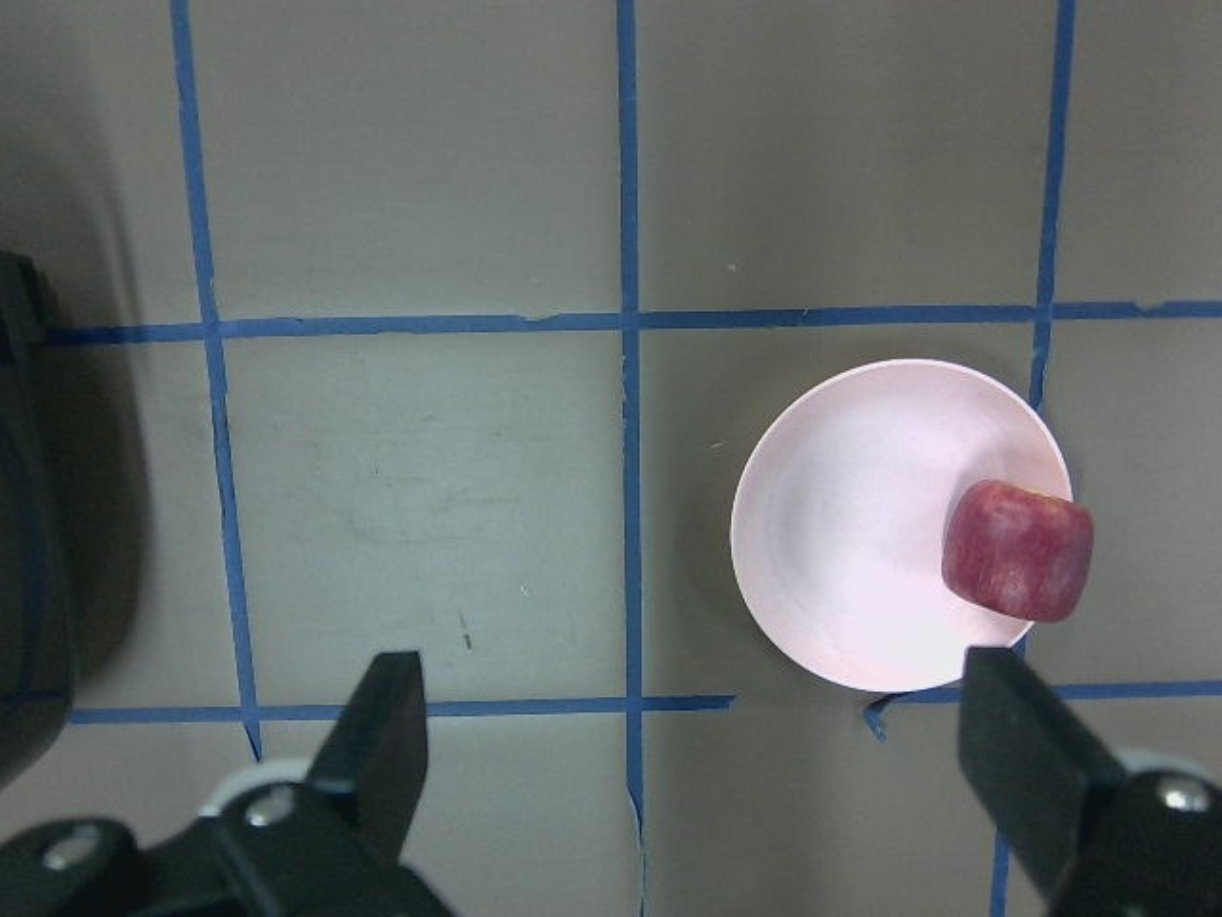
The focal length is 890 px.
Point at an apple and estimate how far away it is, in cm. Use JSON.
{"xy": [1016, 551], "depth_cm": 46.9}
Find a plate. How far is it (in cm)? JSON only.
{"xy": [850, 526], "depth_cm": 53.7}
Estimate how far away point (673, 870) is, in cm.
58.3
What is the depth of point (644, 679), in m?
0.56
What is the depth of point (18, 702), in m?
0.46
